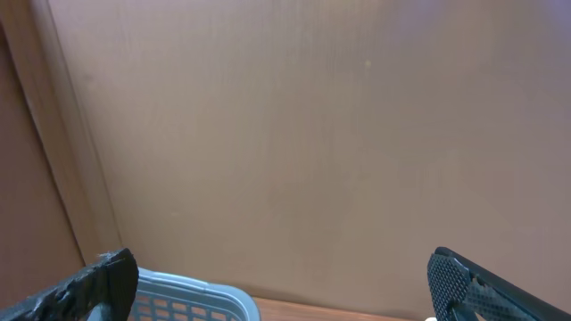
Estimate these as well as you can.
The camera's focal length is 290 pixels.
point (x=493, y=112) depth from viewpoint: 48.0 cm
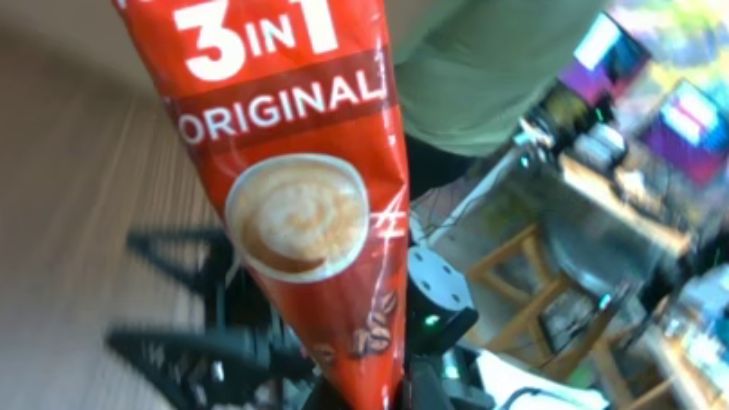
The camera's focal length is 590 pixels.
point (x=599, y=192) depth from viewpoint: 208.1 cm
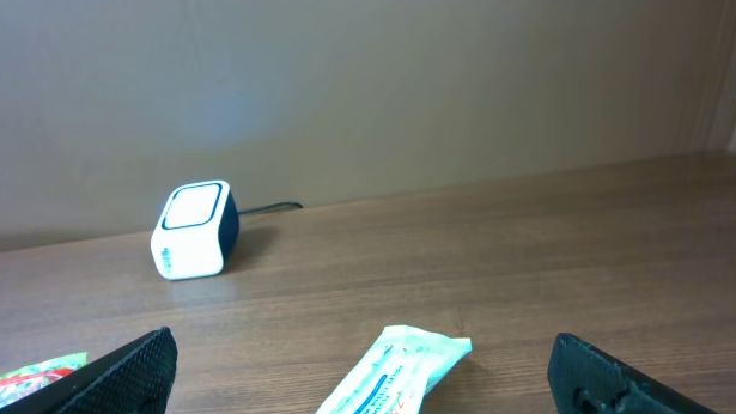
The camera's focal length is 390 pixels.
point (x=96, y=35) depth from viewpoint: 52.4 cm
